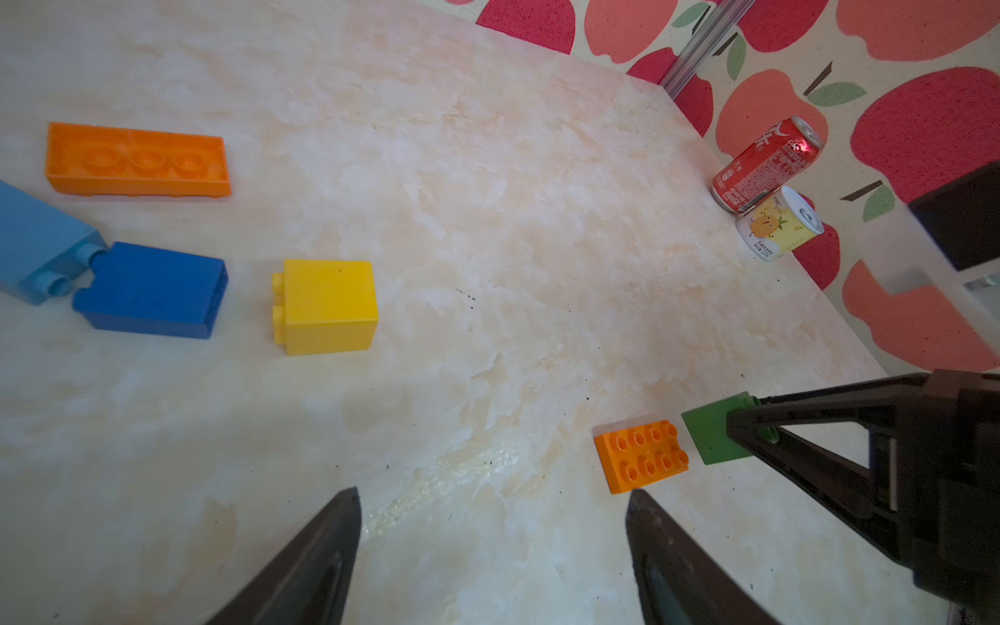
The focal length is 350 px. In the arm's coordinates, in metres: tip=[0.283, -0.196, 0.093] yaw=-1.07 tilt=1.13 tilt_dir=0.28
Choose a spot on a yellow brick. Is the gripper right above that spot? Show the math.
Yellow brick: at (325, 305)
Where the gripper would land: (413, 528)
Offset right in the picture ≈ -0.059 m
Offset up in the picture ≈ 0.077 m
Picture right, in the arm's axes = (cos(yaw), sin(yaw)) = (cos(-1.07), sin(-1.07)) = (0.480, -0.877)
Picture up, in the arm's axes = (-sin(yaw), cos(yaw)) = (0.877, 0.480)
Move = offset right * picture right + offset up * picture up = -0.059 * (0.480, -0.877) + 0.077 * (0.877, 0.480) = (0.039, 0.089) m
Target = tip + move = (0.283, -0.196) + (0.039, 0.089) = (0.322, -0.107) m
Distance to move = sqrt(0.039^2 + 0.089^2) = 0.097 m
Lined up (within 0.02 m)? 0.097 >= 0.02, so no
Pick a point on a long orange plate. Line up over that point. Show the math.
Long orange plate: at (135, 159)
Where the gripper would land: (413, 528)
Offset right in the picture ≈ -0.161 m
Offset up in the picture ≈ 0.139 m
Picture right, in the arm's axes = (cos(yaw), sin(yaw)) = (cos(-1.07), sin(-1.07)) = (0.480, -0.877)
Picture up, in the arm's axes = (-sin(yaw), cos(yaw)) = (0.877, 0.480)
Move = offset right * picture right + offset up * picture up = -0.161 * (0.480, -0.877) + 0.139 * (0.877, 0.480) = (0.045, 0.208) m
Target = tip + move = (0.283, -0.196) + (0.045, 0.208) = (0.328, 0.012) m
Distance to move = sqrt(0.045^2 + 0.208^2) = 0.213 m
Lined up to begin with (within 0.02 m)? 0.213 >= 0.02, so no
